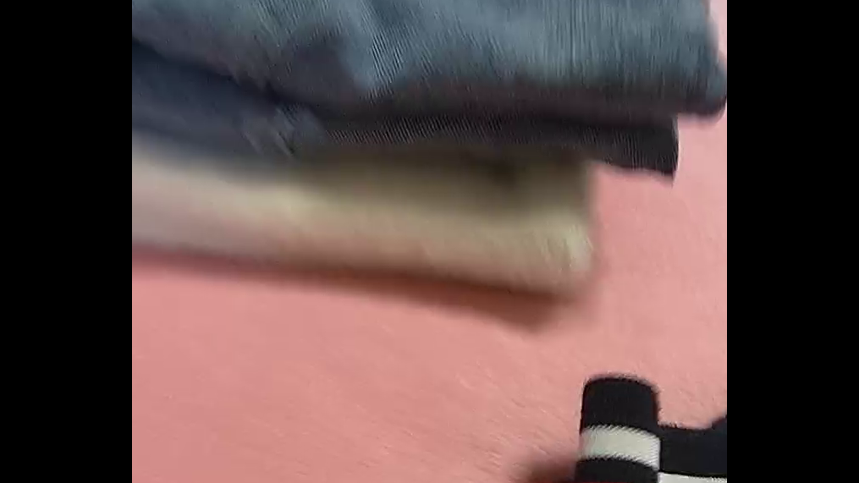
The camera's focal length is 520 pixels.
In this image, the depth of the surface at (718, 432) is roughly thirteen centimetres.
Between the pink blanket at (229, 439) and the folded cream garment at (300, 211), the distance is seven centimetres.
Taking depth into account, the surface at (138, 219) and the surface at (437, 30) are twelve centimetres apart.
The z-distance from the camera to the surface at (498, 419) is fourteen centimetres.
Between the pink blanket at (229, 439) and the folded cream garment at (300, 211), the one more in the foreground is the pink blanket.
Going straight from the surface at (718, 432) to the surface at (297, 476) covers twelve centimetres.
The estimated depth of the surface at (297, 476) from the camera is thirteen centimetres.
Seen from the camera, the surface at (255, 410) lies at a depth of fourteen centimetres.
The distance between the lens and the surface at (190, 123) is fifteen centimetres.
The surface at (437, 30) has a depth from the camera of thirteen centimetres.
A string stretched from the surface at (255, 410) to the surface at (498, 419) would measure seven centimetres.
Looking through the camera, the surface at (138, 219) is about sixteen centimetres away.
